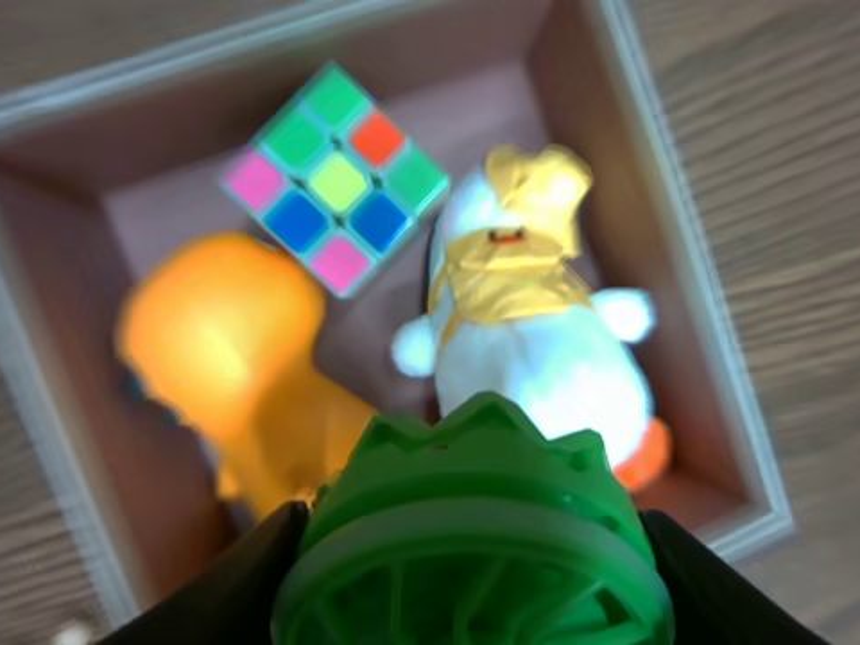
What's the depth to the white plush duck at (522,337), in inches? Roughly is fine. Approximately 8 in.
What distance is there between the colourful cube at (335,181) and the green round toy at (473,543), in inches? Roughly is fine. Looks like 6 in.
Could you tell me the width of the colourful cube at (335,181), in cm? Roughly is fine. Probably around 6 cm.
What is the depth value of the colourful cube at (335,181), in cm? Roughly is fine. That's 20 cm.
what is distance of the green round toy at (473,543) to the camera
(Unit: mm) It's 65 mm away.
